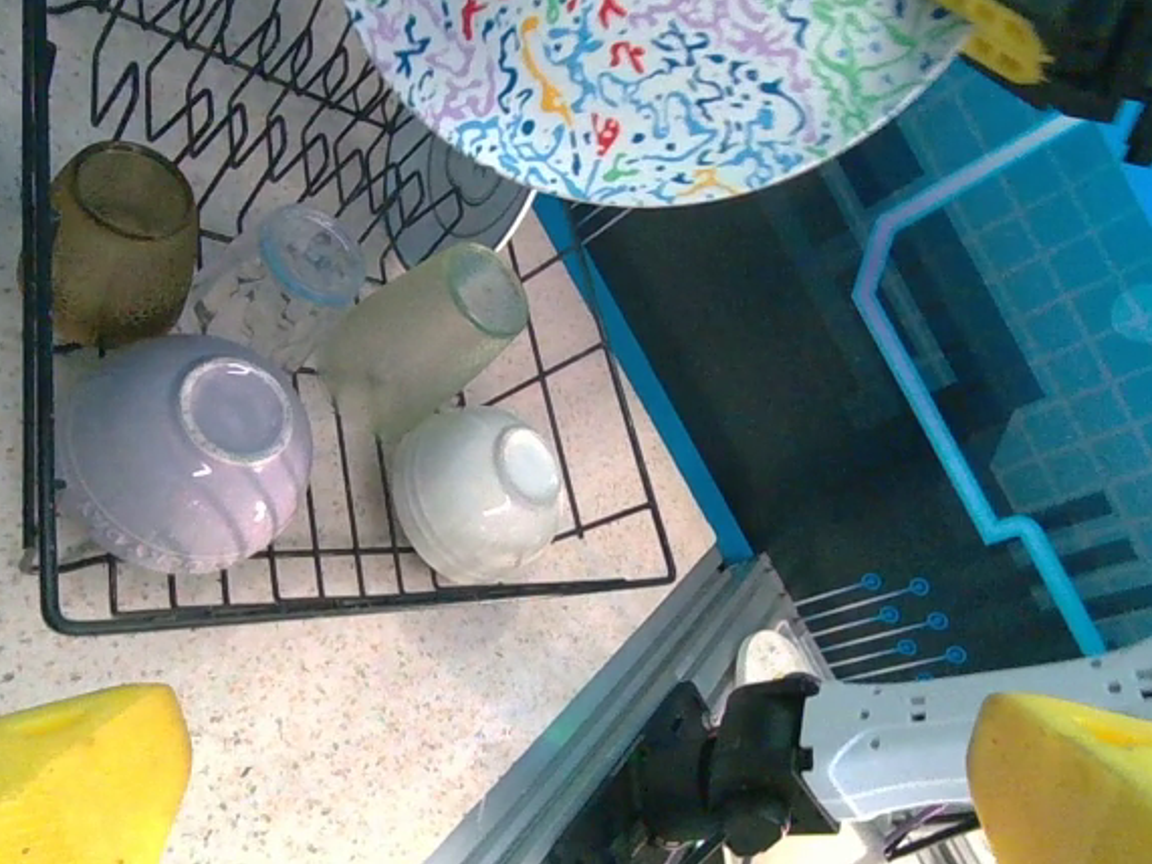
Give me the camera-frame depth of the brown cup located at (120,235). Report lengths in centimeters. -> about 32.2 cm
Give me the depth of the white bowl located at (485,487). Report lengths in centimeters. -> about 44.4 cm
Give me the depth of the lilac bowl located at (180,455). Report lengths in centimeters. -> about 31.9 cm
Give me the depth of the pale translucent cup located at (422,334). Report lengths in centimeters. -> about 41.1 cm
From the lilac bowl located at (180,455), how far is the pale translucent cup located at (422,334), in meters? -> about 0.138 m
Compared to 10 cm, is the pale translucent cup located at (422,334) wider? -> no
